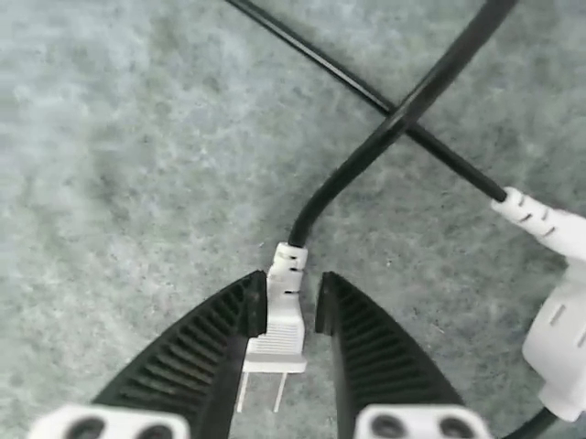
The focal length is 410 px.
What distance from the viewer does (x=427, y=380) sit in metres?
0.086

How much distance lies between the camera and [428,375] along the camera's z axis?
0.087 m

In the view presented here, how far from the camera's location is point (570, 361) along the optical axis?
11.6cm

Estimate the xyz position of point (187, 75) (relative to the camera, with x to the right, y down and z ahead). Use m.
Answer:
(-0.029, -0.039, 0.117)

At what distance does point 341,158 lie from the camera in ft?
0.404

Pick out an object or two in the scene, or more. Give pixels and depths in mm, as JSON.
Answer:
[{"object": "plug", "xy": [277, 321], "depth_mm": 131}]

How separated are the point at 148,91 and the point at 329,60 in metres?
0.051

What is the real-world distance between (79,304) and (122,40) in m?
0.084

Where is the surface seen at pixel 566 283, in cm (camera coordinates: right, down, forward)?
(8.6, 2.1, 12.9)

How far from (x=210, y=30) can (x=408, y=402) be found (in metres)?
0.103

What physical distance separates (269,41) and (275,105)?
0.056 feet

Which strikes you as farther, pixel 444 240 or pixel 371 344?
pixel 444 240

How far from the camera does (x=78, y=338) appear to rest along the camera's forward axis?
0.463 feet

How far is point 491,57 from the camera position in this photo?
4.42 inches

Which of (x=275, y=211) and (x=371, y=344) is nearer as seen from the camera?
(x=371, y=344)

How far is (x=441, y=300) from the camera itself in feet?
0.448

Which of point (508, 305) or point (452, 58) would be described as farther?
point (508, 305)

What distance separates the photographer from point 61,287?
13.6 cm
